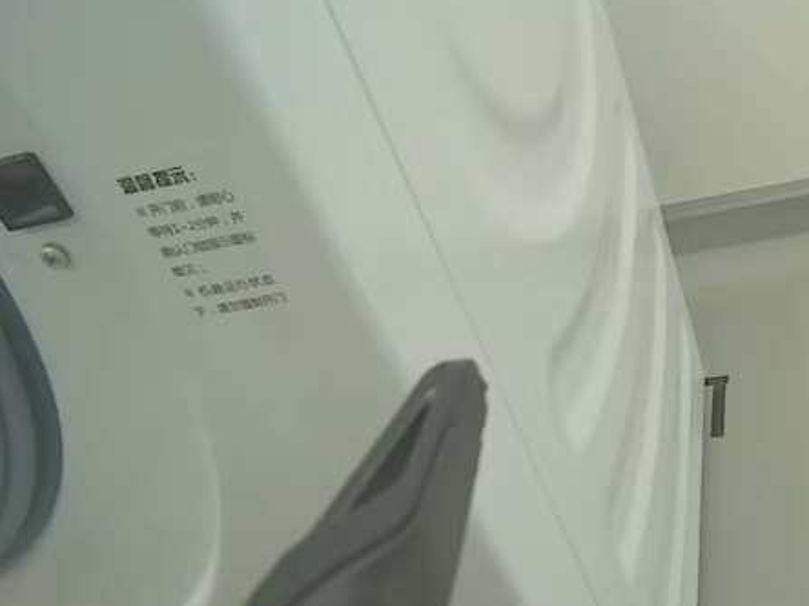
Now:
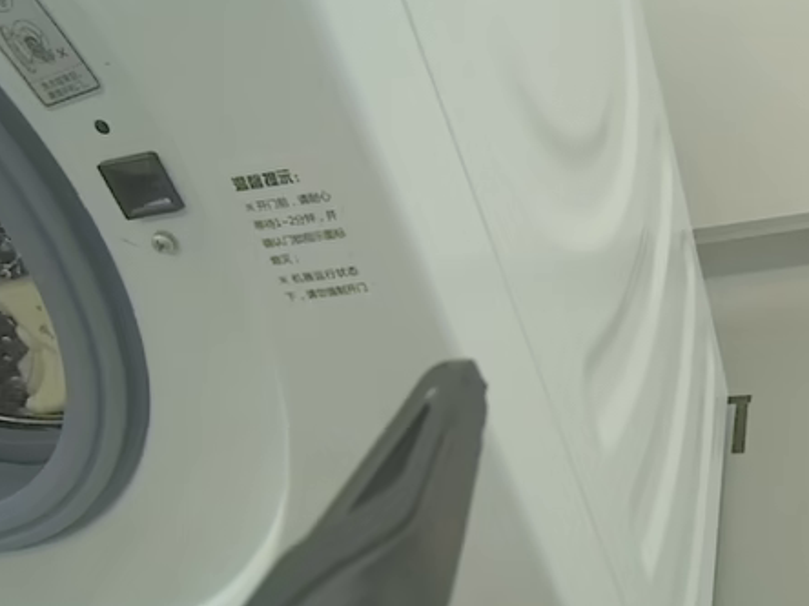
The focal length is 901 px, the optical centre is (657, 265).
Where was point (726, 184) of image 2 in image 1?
[689, 156]
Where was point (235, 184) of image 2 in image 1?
[123, 186]
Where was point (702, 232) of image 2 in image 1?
[669, 208]
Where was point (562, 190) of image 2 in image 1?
[512, 173]
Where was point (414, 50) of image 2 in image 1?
[326, 21]
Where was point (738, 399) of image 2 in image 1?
[715, 380]
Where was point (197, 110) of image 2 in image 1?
[70, 101]
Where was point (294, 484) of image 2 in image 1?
[225, 517]
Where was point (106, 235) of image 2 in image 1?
out of view
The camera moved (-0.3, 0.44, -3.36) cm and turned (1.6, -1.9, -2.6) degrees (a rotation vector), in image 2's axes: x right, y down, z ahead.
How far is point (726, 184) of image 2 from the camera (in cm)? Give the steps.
Same point in image 1: (689, 156)
Lens distortion: small
With the camera's turn undone = (689, 156) rotated by (-1.6, 1.9, 2.6) degrees = (723, 184)
Shift in x = 723 - 726 = -3 px, too small to triangulate
Depth ≈ 87.5 cm
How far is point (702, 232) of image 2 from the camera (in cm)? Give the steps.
Same point in image 1: (669, 208)
Lens distortion: small
With the camera's turn undone = (669, 208) rotated by (-1.6, 1.9, 2.6) degrees = (701, 234)
Shift in y = 234 - 232 = 2 px, too small to triangulate
Depth ≈ 90.5 cm
